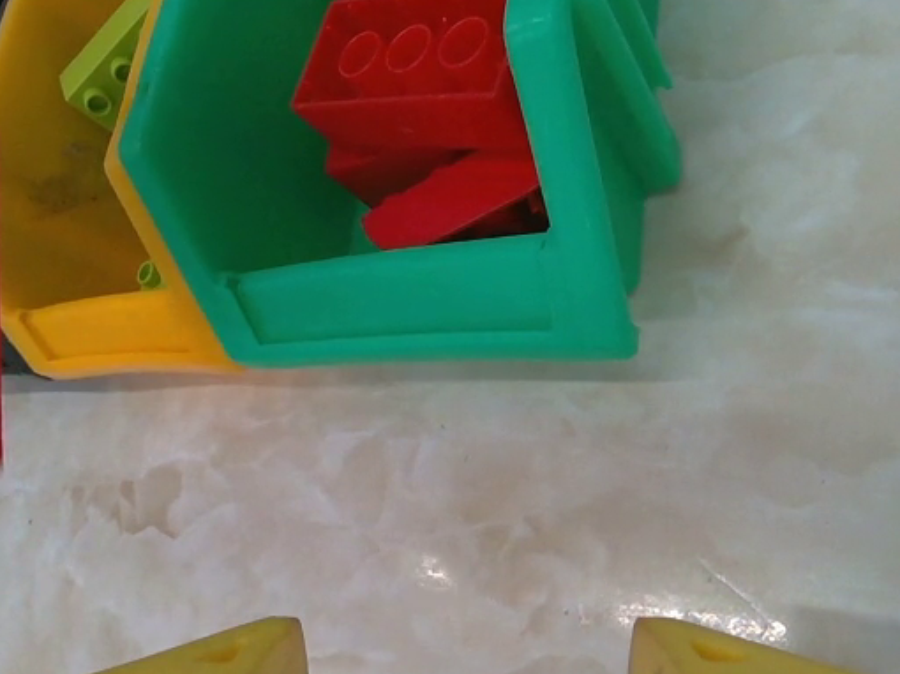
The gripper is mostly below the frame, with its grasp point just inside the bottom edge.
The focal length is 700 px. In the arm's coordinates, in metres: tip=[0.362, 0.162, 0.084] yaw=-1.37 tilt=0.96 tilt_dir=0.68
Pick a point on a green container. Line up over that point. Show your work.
Green container: pixel (431, 304)
Spot straight below the gripper: (654, 651)
Error right in the picture ≈ -0.031 m
Error up in the picture ≈ 0.076 m
Picture right, in the arm's axes = (cos(yaw), sin(yaw)) = (cos(-1.37), sin(-1.37)) = (0.199, -0.980)
Picture up, in the arm's axes = (-sin(yaw), cos(yaw)) = (0.980, 0.199)
Move = error right × picture right + error up × picture up = -0.031 × (0.199, -0.980) + 0.076 × (0.980, 0.199) = (0.068, 0.046) m
New position = tip + move = (0.362, 0.162) + (0.068, 0.046) = (0.430, 0.208) m
Distance to move = √(0.068² + 0.046²) = 0.082 m
Already lined up (within 0.02 m)? 0.082 ≥ 0.02, so no
